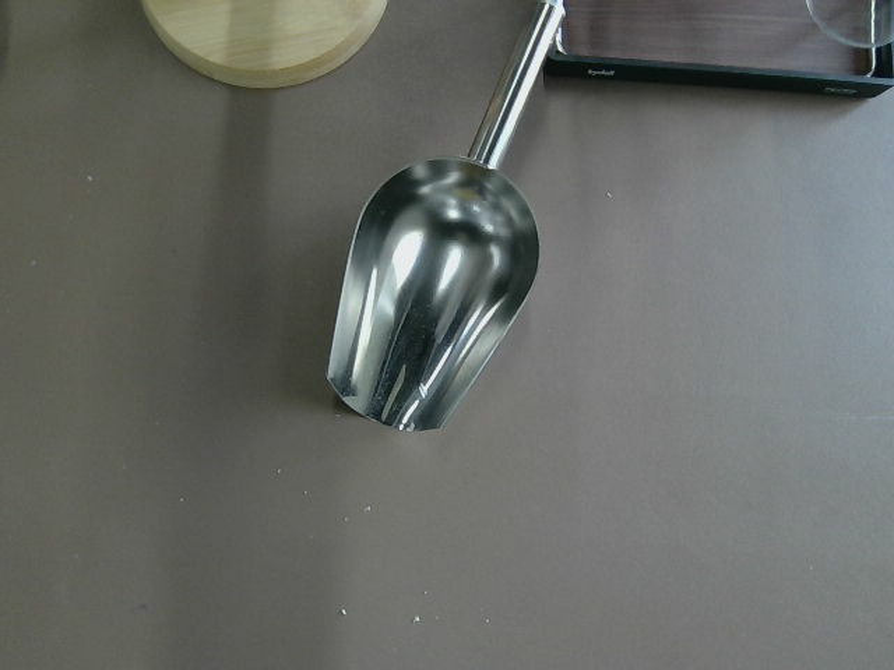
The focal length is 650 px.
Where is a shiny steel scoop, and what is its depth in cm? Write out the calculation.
Location: (433, 314)
Endpoints: (382, 186), (536, 231)
Span in the image = sqrt((536 - 382)**2 + (231 - 186)**2) = 160 px
Physical span ~ 8.3 cm
Depth = focal length * physical span / span in the image = 650 * 8.3 / 160 = 33.7 cm
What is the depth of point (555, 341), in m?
0.37
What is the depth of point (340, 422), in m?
0.36
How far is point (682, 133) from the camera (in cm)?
39.0
